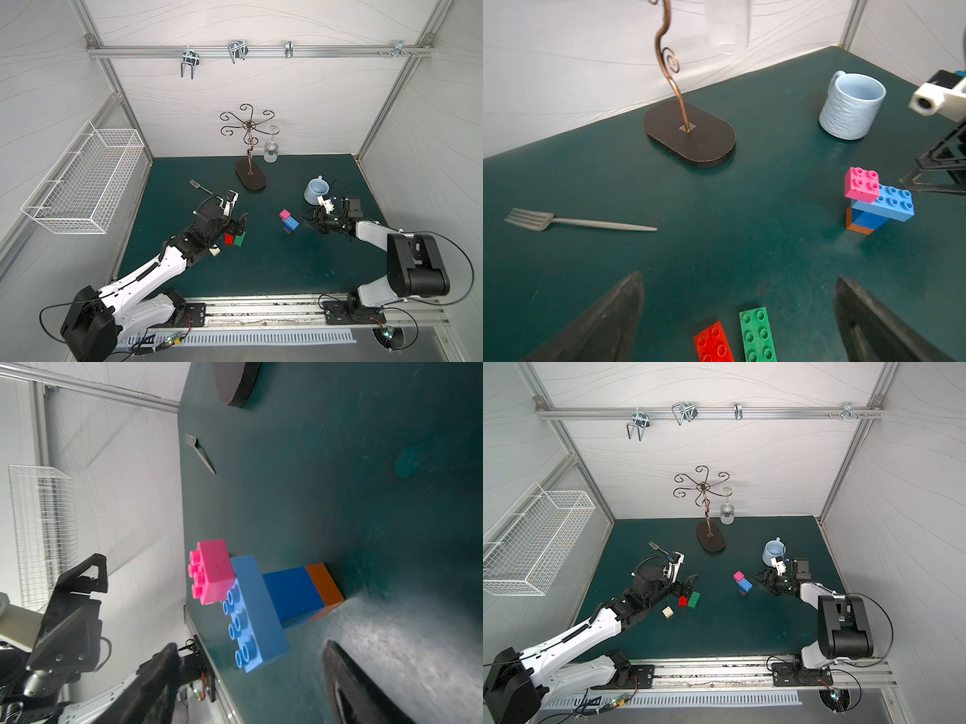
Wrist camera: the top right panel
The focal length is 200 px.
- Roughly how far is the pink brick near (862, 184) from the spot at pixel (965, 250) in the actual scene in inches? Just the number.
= 8.1
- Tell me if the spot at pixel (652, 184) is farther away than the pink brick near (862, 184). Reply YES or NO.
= YES
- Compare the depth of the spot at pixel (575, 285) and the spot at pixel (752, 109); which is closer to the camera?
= spot at pixel (575, 285)
